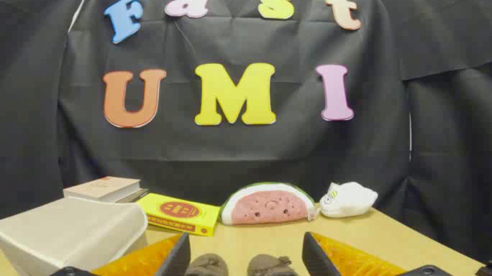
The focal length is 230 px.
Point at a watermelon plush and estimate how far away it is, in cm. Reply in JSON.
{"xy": [267, 204], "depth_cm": 67.2}
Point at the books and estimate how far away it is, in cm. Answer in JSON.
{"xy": [103, 187], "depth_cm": 64.0}
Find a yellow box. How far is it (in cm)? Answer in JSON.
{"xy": [180, 214], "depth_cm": 62.3}
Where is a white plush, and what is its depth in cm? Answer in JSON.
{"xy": [348, 199], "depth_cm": 68.0}
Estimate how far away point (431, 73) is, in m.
0.814
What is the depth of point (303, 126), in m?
1.009
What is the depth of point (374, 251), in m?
0.443
